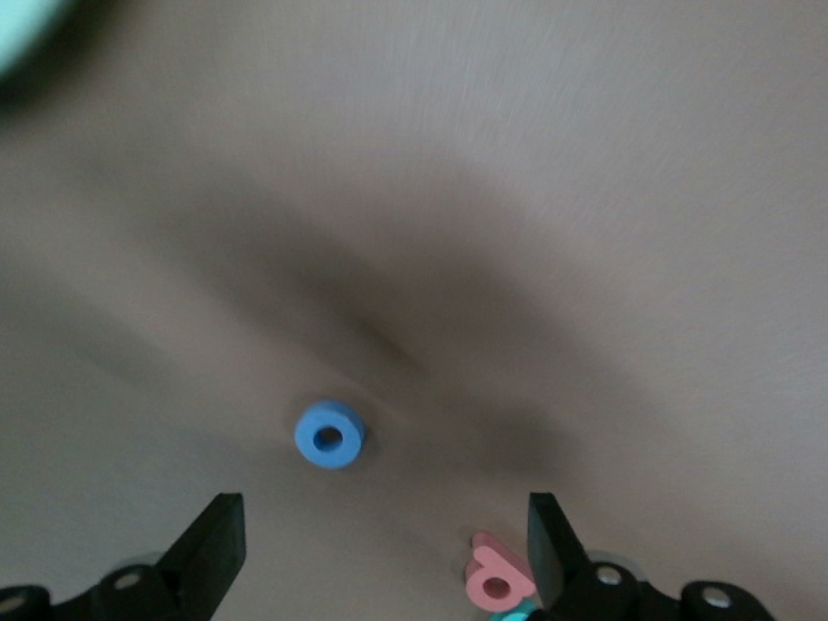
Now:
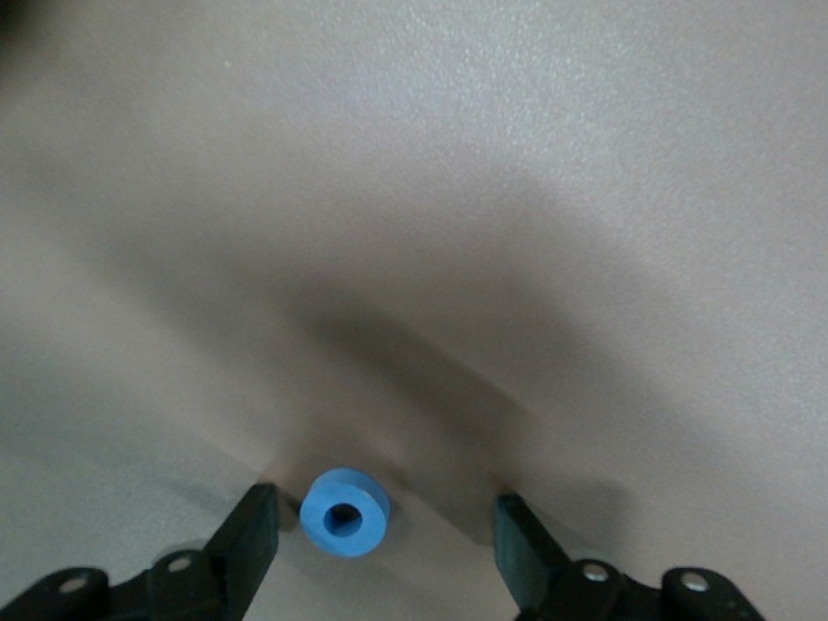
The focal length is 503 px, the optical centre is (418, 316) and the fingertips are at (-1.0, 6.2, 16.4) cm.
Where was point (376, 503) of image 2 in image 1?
[353, 426]
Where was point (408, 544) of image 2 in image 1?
[379, 457]
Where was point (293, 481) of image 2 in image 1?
[287, 408]
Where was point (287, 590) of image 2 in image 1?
[284, 495]
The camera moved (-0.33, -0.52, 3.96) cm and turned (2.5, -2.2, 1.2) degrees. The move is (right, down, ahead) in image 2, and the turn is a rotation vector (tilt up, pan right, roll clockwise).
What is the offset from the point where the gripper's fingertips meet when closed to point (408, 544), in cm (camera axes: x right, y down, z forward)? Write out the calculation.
Match in image 1: (379, 457)
Lens distortion: small
With the camera's turn undone = (379, 457) rotated by (-2.5, 2.2, -1.2) degrees = (401, 481)
Parallax in y = 481 − 544 = -63 px
Pixels from centre = 481 − 316 = 165 px
Depth = (focal length × move down − pixels from centre × move ahead) / parallax = (503 × (-0.52) − 165 × 3.96) / (-63) = (-261.56 − 653.4) / (-63) = -914.96 / (-63) = 14.5 cm
Right of the camera = (x − centre x) × depth / focal length = (408 − 418) × 14.5 / 503 = -0.3 cm
Down from the camera = (y − centre y) × depth / focal length = (544 − 316) × 14.5 / 503 = 6.6 cm
Offset = (right, down, depth) − fingertips = (-0.3, 6.6, 14.5) − (-1.0, 6.2, 16.4) = (0.7, 0.4, -1.9) cm
Would closing now pinch that exact spot? yes
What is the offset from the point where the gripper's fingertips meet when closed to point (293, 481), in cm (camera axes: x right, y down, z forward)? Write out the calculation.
Match in image 1: (287, 408)
Lens distortion: small
With the camera's turn undone = (287, 408) rotated by (-2.5, 2.2, -1.2) degrees = (309, 432)
Parallax in y = 432 − 481 = -49 px
Pixels from centre = 432 − 316 = 116 px
Depth = (focal length × move down − pixels from centre × move ahead) / parallax = (503 × (-0.52) − 116 × 3.96) / (-49) = (-261.56 − 459.36) / (-49) = -720.92 / (-49) = 14.7 cm
Right of the camera = (x − centre x) × depth / focal length = (293 − 418) × 14.7 / 503 = -3.7 cm
Down from the camera = (y − centre y) × depth / focal length = (481 − 316) × 14.7 / 503 = 4.8 cm
Offset = (right, down, depth) − fingertips = (-3.7, 4.8, 14.7) − (-1.0, 6.2, 16.4) = (-2.7, -1.4, -1.7) cm
Would closing now pinch that exact spot? maybe
